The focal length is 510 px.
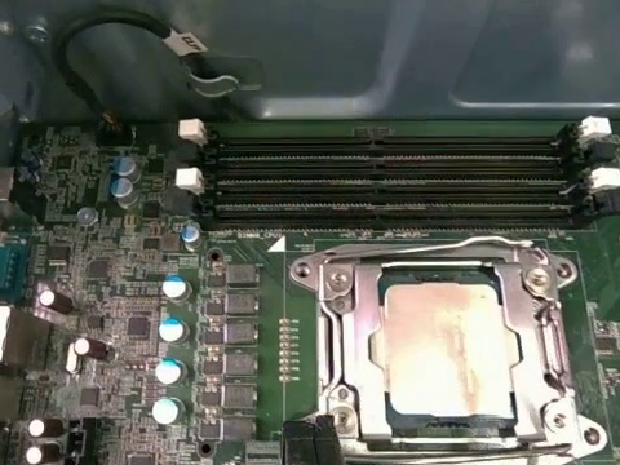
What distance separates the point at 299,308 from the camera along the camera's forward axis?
7.14 inches

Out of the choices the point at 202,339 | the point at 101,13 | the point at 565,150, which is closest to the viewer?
the point at 101,13

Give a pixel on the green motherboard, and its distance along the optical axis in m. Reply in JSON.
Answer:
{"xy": [256, 249], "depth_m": 0.188}

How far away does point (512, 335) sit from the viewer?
175 mm

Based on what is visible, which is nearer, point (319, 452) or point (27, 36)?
point (319, 452)

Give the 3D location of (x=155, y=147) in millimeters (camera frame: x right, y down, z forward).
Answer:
(-61, -34, 201)

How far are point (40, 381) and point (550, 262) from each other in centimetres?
18.4

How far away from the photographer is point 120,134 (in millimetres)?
199

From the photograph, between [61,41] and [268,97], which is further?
[268,97]

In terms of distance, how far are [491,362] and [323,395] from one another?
0.056m

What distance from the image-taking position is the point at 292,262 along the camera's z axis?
187mm

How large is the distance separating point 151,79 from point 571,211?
0.521 ft

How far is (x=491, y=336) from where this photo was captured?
17.3 centimetres

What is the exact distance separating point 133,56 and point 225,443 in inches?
5.20

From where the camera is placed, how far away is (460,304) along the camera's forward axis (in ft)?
0.576

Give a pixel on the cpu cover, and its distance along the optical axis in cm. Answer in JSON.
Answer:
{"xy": [544, 354], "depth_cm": 17.4}

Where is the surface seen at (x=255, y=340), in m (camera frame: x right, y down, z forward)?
(-0.019, 0.037, 0.174)

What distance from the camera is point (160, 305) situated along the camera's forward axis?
0.179 metres

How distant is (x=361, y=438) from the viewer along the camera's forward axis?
16.5 cm
